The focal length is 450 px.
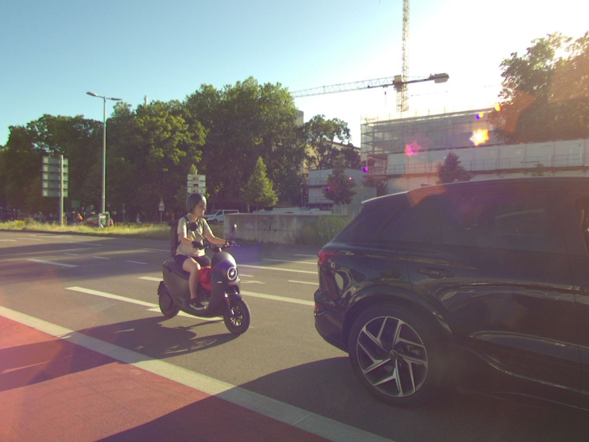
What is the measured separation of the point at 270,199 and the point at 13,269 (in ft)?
96.3

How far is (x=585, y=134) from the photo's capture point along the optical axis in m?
47.8

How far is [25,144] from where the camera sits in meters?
77.4

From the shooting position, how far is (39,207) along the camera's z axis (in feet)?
228

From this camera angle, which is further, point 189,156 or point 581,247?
point 189,156

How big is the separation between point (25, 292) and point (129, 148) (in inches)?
2195

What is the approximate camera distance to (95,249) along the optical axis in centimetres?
1755

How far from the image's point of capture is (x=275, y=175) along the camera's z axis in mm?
76840

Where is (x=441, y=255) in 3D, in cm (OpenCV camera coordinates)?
(103, 24, 322)

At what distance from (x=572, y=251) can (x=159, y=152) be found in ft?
195

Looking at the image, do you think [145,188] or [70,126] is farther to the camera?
[70,126]

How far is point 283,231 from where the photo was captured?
662 inches

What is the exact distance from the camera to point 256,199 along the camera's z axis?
41459mm

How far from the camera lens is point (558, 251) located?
9.48ft

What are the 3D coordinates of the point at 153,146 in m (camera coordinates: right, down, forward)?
(-19.57, -10.04, 61.59)

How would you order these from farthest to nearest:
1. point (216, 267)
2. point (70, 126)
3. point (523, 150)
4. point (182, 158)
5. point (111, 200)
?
point (70, 126) > point (182, 158) > point (111, 200) > point (523, 150) > point (216, 267)

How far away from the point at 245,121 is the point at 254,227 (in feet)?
210

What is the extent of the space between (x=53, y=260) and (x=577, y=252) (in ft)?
46.4

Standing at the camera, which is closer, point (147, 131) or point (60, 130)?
point (147, 131)

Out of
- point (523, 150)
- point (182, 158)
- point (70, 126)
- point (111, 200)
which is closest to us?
point (523, 150)

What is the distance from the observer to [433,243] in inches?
138

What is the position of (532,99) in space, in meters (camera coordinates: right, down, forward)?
(27.36, -13.61, 52.69)

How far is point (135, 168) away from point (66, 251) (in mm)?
49524
